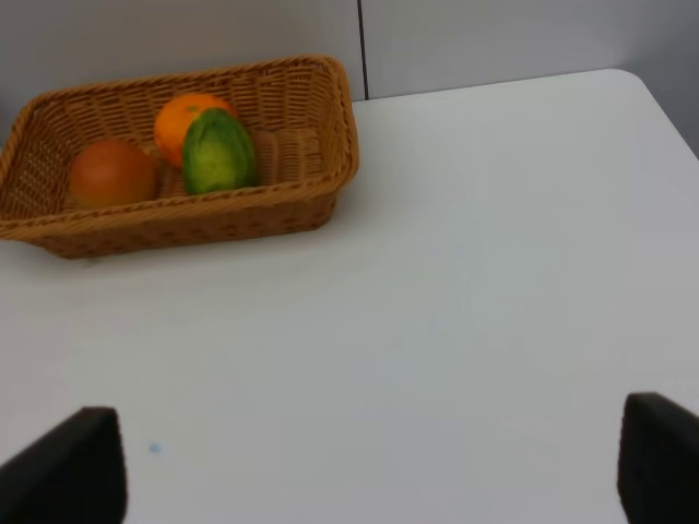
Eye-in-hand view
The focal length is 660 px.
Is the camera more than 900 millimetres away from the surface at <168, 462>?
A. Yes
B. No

B

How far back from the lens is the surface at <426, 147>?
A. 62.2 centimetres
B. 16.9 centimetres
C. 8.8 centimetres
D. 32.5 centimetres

A

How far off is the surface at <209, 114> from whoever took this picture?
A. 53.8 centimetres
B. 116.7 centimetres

A

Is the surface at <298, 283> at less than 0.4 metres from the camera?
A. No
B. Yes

A

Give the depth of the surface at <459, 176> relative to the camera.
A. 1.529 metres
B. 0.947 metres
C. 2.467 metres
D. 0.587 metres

D

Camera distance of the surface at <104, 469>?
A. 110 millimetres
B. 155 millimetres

A

